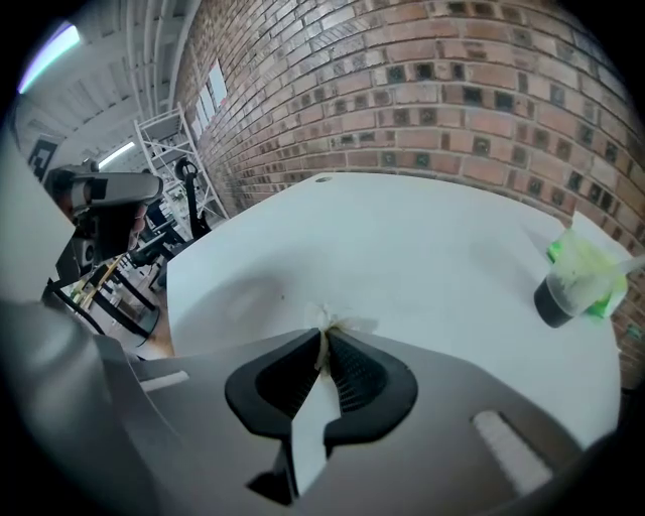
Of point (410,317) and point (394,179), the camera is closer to point (410,317).
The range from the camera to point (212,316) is 6 inches.
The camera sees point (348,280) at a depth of 6 inches.
